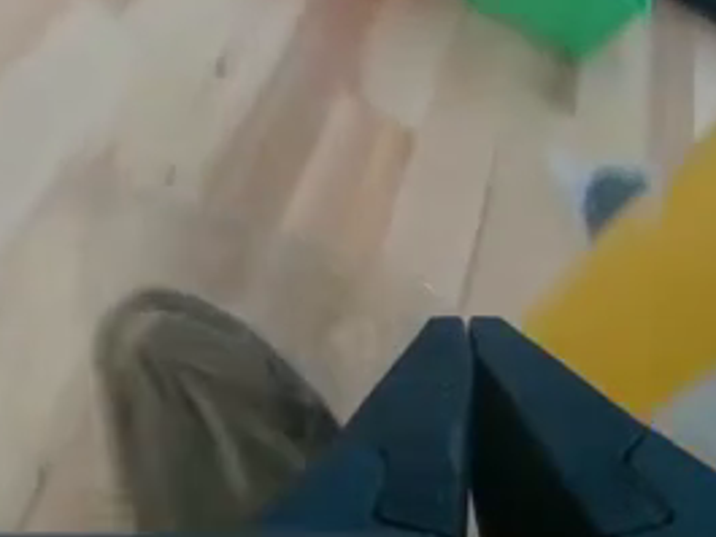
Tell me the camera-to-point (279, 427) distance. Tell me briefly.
It's roughly 32.8 cm from the lens.
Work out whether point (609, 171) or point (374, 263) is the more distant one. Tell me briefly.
Point (609, 171) is more distant.
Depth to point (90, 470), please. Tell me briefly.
Roughly 29.2 cm.
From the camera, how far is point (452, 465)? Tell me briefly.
The camera is 6.9 cm from point (452, 465).
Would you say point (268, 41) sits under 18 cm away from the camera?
No
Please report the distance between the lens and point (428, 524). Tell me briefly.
6.0 cm or so.
